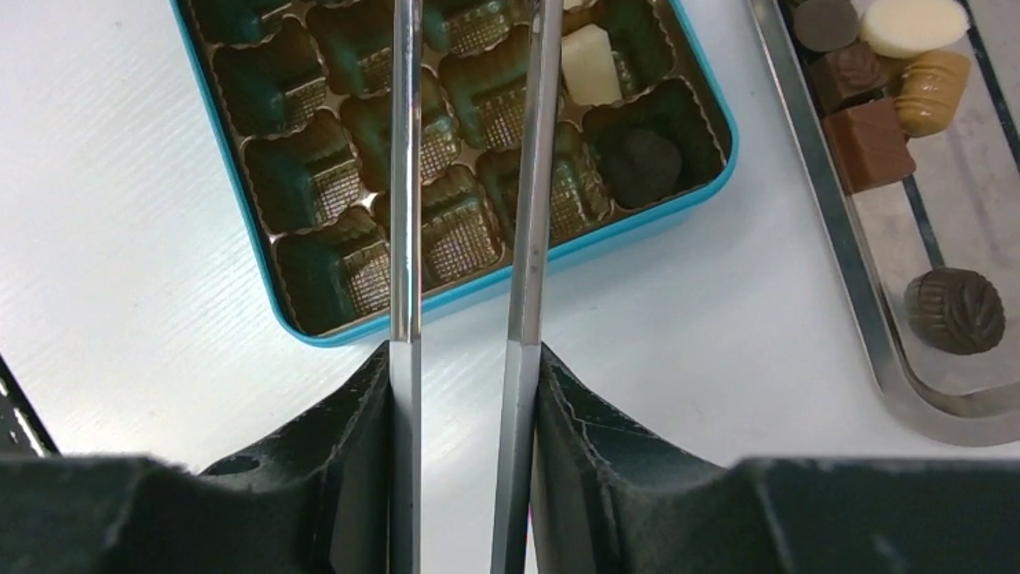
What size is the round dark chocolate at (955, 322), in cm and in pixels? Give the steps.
Actual size ≈ 3.4 cm
Endpoints: (955, 269), (955, 354)
Size in pixels = 354 - 269 = 85 px
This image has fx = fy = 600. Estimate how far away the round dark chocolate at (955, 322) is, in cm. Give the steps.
Depth = focal length · actual size / size in pixels = 600 · 3.4 / 85 = 24.0 cm
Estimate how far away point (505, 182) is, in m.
0.266
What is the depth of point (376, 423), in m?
0.092
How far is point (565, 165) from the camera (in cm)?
26.1
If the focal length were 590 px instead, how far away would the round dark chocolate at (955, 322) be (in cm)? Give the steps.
Depth = focal length · actual size / size in pixels = 590 · 3.4 / 85 = 23.6 cm
